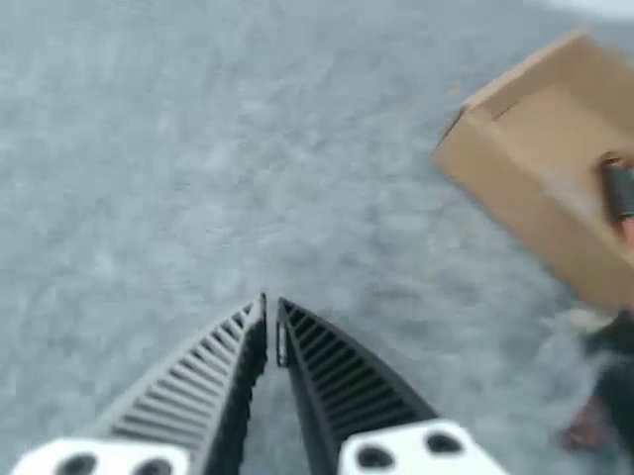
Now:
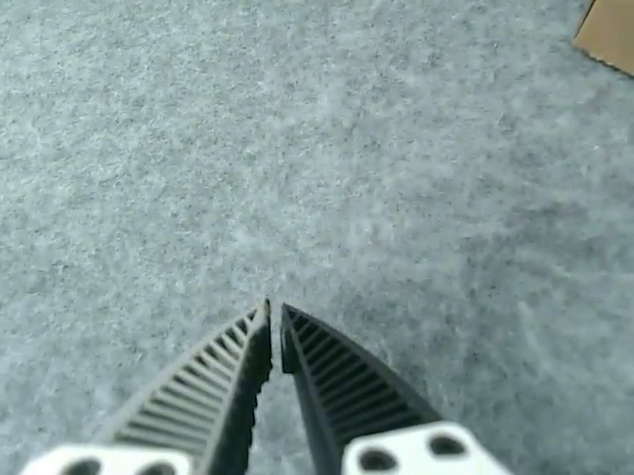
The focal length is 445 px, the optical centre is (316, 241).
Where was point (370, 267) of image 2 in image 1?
hidden
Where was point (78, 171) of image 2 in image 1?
out of view
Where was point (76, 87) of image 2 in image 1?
out of view
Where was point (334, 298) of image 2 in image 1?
hidden
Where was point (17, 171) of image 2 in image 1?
out of view
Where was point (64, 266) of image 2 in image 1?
out of view
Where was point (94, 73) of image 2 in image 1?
out of view
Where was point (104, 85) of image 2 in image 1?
out of view
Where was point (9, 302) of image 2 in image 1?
out of view
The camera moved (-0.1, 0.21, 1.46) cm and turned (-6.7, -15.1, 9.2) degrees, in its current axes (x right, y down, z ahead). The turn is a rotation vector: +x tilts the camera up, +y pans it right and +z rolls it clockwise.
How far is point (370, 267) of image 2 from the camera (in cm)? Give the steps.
Match in image 1: hidden, so can't triangulate
Estimated depth ≈ 18.4 cm
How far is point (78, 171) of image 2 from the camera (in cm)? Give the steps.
Match in image 1: out of view, so can't triangulate
Estimated depth ≈ 22.3 cm
